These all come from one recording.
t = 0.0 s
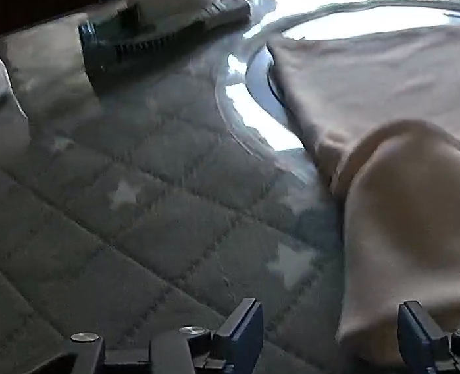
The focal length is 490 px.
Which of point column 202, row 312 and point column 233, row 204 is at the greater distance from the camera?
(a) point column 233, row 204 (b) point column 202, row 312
a
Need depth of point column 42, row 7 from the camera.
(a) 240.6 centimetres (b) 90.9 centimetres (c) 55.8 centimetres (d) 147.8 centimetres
a
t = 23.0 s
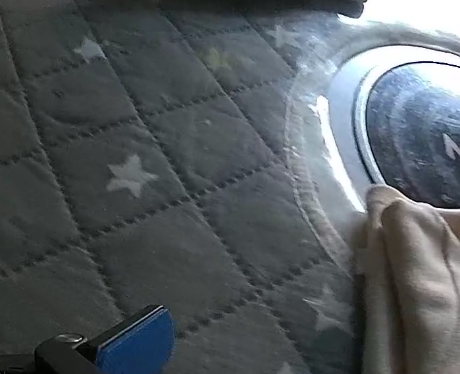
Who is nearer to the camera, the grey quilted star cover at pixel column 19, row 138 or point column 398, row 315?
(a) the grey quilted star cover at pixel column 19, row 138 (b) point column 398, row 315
b
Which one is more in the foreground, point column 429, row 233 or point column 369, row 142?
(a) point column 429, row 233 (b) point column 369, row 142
a
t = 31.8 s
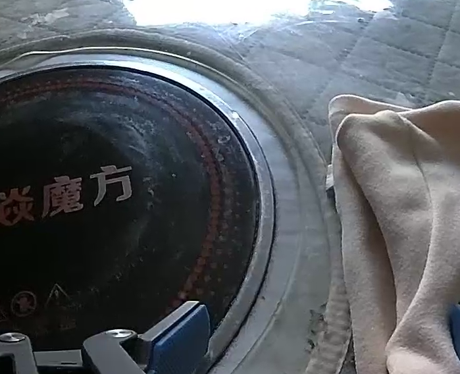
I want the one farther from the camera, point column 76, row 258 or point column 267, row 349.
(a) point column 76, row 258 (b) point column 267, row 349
a
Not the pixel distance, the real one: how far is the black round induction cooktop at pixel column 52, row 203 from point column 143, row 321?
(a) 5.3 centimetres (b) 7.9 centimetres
b
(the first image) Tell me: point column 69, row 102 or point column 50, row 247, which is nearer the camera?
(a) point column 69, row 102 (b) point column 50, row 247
b
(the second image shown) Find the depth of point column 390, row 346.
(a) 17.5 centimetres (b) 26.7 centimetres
a
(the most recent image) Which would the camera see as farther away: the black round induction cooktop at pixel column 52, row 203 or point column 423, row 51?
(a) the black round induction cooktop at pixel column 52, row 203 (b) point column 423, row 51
b
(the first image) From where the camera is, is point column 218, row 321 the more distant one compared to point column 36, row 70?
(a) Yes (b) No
b
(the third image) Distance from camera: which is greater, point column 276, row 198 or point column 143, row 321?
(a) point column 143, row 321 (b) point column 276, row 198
b
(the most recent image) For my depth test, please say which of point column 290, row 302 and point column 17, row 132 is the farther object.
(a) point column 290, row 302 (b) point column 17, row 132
b
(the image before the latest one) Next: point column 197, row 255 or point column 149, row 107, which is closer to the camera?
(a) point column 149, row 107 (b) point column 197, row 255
b
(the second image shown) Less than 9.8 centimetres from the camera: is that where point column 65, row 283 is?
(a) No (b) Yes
a
